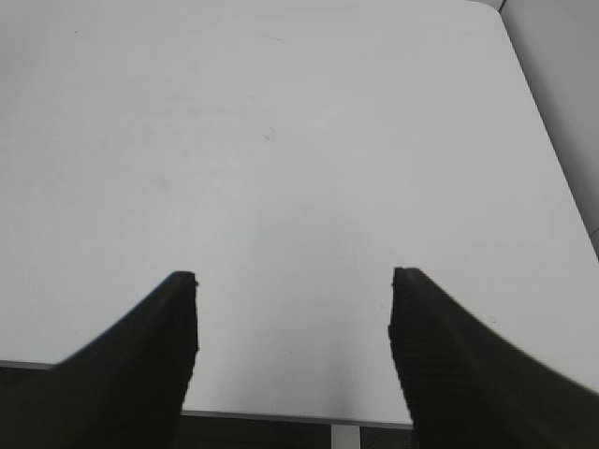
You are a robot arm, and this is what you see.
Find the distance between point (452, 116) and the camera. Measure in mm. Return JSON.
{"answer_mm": 530}
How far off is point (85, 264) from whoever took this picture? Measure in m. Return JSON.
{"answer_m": 0.369}
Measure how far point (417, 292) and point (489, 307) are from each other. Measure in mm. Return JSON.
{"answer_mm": 323}
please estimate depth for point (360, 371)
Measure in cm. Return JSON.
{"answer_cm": 34.5}
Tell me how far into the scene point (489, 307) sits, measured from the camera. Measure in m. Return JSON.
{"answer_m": 0.389}
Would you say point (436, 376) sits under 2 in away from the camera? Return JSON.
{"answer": false}
